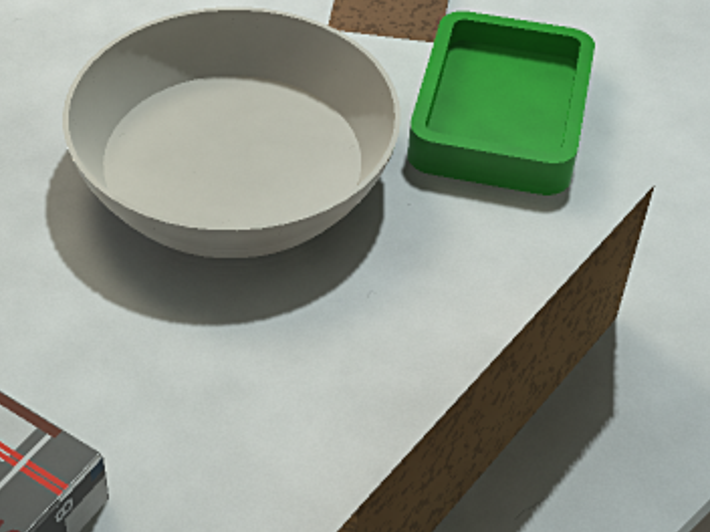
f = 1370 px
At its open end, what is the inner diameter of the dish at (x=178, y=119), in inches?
5
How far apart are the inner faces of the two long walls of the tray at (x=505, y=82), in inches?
2
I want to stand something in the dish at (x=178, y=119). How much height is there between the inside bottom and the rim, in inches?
1
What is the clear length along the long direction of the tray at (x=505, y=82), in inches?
3
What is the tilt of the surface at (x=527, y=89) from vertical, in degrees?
90
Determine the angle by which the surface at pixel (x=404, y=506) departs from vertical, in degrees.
0
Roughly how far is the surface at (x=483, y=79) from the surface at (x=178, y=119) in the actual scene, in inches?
5
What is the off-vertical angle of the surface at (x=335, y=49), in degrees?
17
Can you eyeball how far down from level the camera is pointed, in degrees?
47
